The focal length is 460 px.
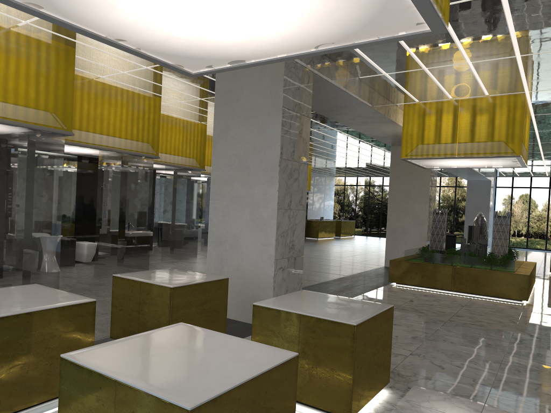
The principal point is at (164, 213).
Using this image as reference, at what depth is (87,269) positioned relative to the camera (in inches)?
611

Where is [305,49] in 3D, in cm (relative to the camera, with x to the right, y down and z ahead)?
(157, -181, 507)

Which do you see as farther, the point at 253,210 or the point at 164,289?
the point at 253,210

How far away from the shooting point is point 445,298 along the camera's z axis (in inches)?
525

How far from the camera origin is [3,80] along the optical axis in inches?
372

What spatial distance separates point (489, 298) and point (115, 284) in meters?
12.3

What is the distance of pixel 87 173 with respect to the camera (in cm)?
1711

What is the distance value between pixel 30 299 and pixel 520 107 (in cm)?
1425

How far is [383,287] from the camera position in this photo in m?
14.7

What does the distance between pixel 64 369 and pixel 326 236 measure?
38.1 m

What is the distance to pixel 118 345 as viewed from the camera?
153 inches

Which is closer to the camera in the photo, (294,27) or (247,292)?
(294,27)

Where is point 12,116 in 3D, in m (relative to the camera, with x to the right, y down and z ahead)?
(-3.18, -2.03, 9.65)

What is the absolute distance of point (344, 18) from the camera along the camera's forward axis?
4.21m

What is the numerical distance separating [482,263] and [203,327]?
1113 cm

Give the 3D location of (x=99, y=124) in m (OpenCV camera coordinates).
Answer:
(-1.89, -2.62, 13.51)

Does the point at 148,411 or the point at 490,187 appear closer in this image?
the point at 148,411

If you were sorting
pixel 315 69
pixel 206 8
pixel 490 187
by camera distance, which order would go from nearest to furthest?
1. pixel 206 8
2. pixel 315 69
3. pixel 490 187

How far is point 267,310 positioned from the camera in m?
5.73

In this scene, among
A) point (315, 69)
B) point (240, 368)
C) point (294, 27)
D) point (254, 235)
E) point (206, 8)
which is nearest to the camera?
point (240, 368)

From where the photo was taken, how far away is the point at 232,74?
31.9 feet

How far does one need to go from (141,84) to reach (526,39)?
30.0ft

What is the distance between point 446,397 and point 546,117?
14.5 metres
